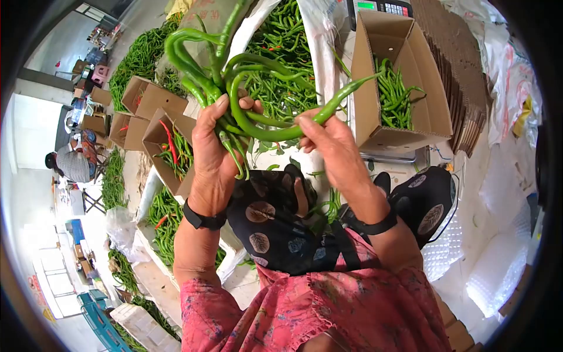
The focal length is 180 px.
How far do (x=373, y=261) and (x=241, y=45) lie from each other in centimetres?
84.5

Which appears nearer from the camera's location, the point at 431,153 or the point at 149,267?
the point at 431,153

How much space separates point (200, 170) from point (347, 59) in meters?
0.865

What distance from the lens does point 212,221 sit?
10.15 inches

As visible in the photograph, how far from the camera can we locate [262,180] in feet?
1.245

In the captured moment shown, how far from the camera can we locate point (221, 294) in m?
0.232

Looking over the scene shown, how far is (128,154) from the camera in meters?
1.224

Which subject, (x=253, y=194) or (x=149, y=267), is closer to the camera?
(x=253, y=194)

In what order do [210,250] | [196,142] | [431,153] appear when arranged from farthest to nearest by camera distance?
[431,153]
[210,250]
[196,142]

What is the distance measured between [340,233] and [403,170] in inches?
18.08

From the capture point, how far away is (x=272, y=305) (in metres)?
0.234

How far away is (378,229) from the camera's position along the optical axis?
0.244 m

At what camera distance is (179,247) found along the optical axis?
0.259 meters

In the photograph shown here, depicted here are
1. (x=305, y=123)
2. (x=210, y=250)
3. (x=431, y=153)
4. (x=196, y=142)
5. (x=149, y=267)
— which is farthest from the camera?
(x=149, y=267)

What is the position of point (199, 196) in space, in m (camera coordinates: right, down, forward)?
(-0.107, 0.044, 0.237)

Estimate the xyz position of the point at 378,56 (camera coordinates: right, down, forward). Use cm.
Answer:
(36.8, -38.8, 47.6)

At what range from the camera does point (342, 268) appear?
1.057ft

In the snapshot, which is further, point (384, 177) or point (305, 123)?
point (384, 177)

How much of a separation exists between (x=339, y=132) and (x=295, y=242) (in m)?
0.324

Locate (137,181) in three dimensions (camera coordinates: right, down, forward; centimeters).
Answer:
(-103.3, 11.4, 106.7)

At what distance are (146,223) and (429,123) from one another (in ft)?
4.484

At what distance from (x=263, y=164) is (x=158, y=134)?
0.547 m

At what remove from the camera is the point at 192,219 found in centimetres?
24.4
